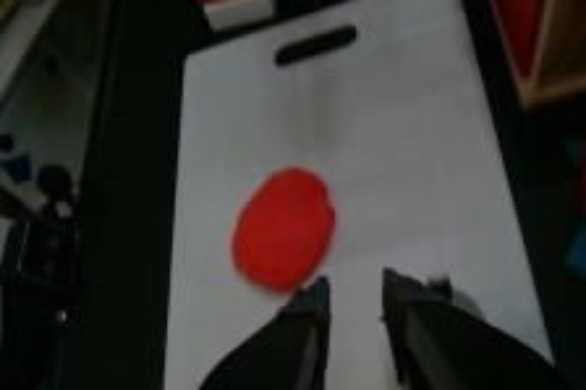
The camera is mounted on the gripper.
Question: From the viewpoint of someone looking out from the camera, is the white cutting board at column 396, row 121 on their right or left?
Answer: Right.

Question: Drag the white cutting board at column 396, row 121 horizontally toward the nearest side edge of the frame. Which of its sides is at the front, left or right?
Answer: Right.

